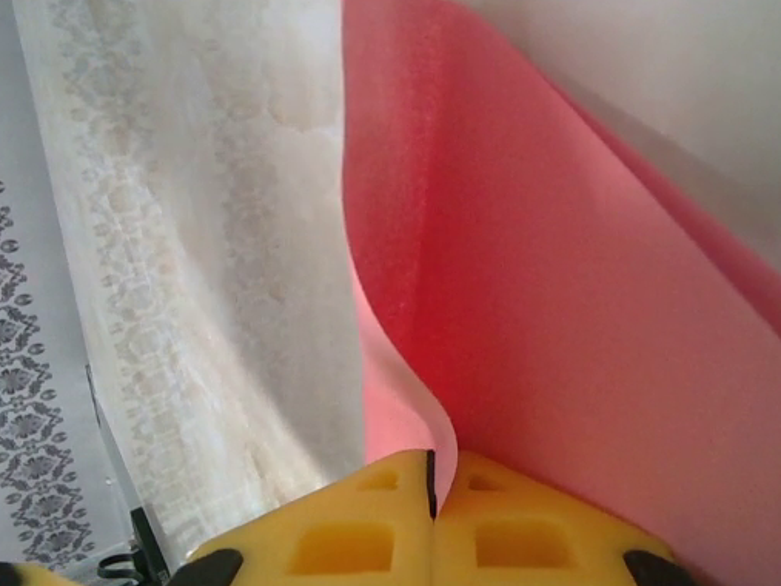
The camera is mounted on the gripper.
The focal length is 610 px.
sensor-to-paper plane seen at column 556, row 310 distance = 7.1 cm.
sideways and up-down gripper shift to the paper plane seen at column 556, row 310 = Right 1.4 cm and up 3.6 cm.
